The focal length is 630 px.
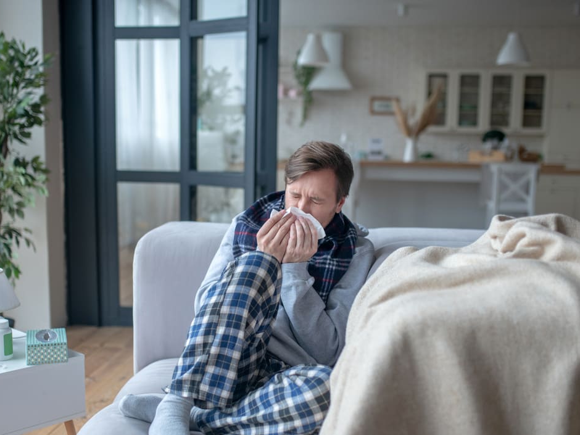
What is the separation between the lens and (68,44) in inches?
130

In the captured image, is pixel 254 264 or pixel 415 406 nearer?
pixel 415 406

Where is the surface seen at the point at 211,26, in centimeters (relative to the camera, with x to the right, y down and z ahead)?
(-40, -97, 316)

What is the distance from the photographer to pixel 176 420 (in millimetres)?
1357

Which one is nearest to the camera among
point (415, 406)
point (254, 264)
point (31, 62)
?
point (415, 406)

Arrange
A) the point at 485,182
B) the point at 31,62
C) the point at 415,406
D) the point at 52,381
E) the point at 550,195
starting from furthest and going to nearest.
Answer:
1. the point at 550,195
2. the point at 485,182
3. the point at 31,62
4. the point at 52,381
5. the point at 415,406

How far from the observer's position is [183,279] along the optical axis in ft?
6.32

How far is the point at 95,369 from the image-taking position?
2.92m

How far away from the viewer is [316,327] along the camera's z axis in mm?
1597

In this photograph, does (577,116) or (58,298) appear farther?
(577,116)

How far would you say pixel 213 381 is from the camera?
1439mm

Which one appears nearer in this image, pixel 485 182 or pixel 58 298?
pixel 58 298

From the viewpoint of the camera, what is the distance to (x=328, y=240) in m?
1.75

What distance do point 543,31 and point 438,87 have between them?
3.02 metres

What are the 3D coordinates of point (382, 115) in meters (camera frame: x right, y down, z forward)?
(1.16, -1.28, 7.91)

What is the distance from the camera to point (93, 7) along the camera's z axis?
330 cm

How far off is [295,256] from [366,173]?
414cm

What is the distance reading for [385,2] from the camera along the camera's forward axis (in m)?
6.36

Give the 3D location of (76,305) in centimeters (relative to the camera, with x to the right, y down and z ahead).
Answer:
(-123, 50, 354)

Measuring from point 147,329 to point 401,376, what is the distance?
106 centimetres

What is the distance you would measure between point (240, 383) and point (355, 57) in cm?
677

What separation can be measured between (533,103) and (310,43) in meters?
3.05

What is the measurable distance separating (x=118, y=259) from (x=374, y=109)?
5094 mm
